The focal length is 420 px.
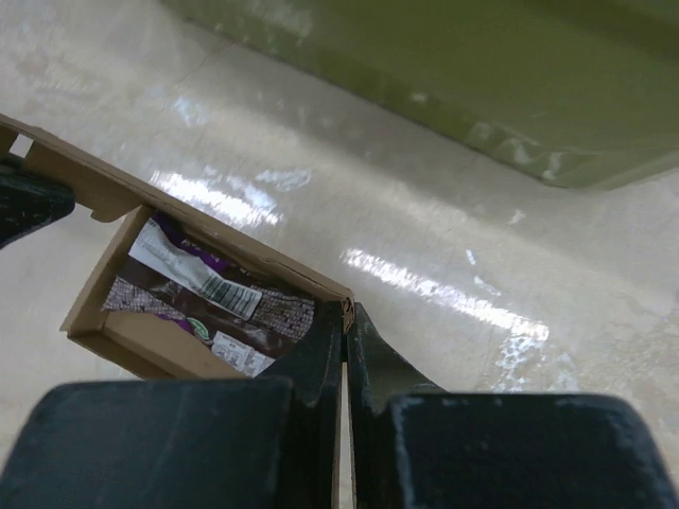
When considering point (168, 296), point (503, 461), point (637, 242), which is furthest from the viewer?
point (637, 242)

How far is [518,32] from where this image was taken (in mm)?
125

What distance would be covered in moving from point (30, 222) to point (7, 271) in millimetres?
127

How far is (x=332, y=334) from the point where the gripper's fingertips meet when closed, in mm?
41

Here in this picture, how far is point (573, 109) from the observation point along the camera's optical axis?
0.490 feet

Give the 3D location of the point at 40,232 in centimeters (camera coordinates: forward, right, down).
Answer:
(25.0, -18.6, -1.7)

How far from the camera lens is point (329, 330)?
0.367 ft

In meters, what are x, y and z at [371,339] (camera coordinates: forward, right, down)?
(0.105, 0.006, 0.020)

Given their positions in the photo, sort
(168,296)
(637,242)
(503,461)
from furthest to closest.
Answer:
(637,242) > (168,296) > (503,461)

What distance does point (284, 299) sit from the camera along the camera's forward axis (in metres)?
0.210

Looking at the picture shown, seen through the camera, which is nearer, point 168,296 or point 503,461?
point 503,461

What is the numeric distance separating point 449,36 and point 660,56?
0.207ft

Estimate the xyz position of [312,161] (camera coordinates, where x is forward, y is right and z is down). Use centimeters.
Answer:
(24.9, -2.1, -5.9)

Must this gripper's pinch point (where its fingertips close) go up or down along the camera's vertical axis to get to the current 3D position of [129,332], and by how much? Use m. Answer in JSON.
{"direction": "down", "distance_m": 0.023}

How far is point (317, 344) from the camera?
0.101 metres

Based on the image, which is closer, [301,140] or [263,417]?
[263,417]

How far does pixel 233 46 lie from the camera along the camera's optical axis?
258mm

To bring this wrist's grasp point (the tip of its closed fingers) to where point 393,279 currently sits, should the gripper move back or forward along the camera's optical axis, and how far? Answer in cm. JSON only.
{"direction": "forward", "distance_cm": 9.2}

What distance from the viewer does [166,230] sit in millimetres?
211

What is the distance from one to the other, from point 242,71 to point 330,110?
6.1 centimetres

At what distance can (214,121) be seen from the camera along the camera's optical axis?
253mm

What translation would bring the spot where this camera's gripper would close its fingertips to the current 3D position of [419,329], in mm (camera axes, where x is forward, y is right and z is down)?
(88, 42, 21)

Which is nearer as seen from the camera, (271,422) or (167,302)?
(271,422)

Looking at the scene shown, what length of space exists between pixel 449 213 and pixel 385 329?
0.251 ft

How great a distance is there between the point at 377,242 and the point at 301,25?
0.117 m

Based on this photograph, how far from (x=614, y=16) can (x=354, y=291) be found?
0.562 feet

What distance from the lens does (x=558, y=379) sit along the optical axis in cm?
23.3
